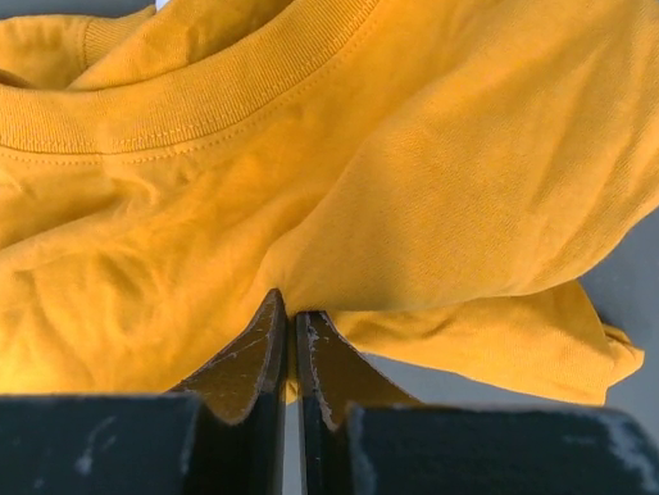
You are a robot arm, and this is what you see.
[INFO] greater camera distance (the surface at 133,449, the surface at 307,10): the surface at 307,10
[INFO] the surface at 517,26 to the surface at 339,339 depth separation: 4 cm
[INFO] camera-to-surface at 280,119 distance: 16 cm
